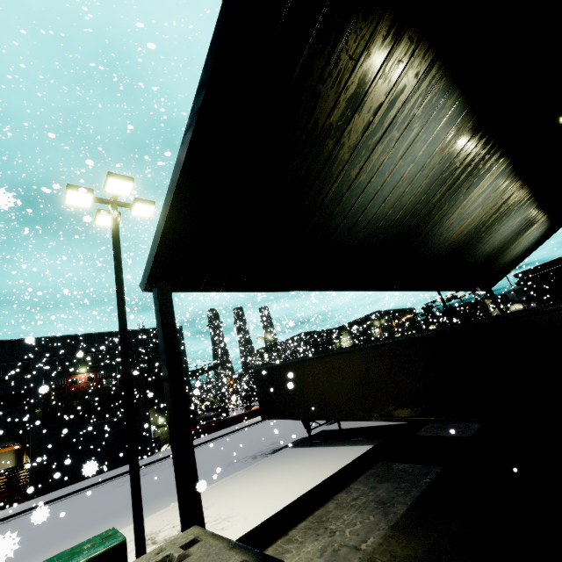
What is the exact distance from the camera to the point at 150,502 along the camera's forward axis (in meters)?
12.5

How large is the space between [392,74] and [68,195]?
8809 mm

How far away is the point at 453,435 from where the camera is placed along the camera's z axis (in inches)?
441

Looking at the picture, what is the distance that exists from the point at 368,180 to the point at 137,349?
39766mm

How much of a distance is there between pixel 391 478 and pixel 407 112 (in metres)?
10.1

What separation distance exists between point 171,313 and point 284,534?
22.0ft

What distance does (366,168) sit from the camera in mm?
5754

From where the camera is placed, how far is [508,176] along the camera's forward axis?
364 inches

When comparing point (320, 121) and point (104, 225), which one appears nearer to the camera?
point (320, 121)

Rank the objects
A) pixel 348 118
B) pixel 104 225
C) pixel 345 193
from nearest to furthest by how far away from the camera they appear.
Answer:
1. pixel 348 118
2. pixel 345 193
3. pixel 104 225

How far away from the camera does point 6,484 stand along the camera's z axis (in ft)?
72.5

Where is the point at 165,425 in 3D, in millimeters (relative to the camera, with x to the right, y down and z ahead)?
(-14781, 18490, 35969)

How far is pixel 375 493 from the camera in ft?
27.0

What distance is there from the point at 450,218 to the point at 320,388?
862 cm

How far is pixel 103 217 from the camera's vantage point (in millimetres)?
9391

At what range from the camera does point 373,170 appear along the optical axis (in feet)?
19.4

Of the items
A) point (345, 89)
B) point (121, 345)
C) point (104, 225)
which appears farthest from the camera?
point (104, 225)

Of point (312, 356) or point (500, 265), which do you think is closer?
point (312, 356)

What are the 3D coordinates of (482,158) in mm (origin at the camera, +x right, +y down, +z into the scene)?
(5502, -3344, 7672)

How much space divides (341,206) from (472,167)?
4509mm

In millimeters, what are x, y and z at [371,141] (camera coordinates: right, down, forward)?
(1704, -2635, 5320)

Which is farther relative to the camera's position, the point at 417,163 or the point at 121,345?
the point at 121,345

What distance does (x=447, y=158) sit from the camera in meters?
6.88
